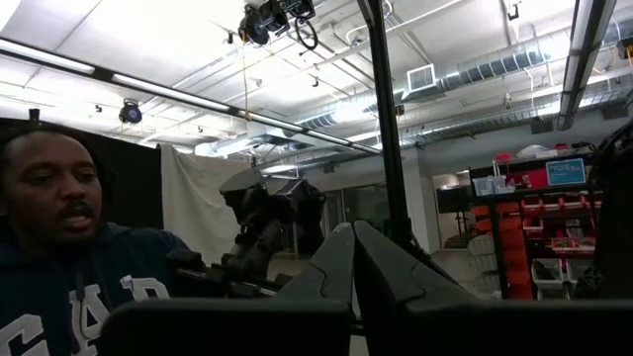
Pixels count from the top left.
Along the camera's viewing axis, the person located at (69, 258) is 0.496 m out.
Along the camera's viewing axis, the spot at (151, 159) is 2.317 m out.
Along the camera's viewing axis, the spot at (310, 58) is 3.522 m out.
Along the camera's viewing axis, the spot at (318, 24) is 3.121 m out.
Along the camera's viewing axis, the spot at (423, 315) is 0.052 m out.
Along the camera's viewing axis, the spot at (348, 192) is 4.995 m out.
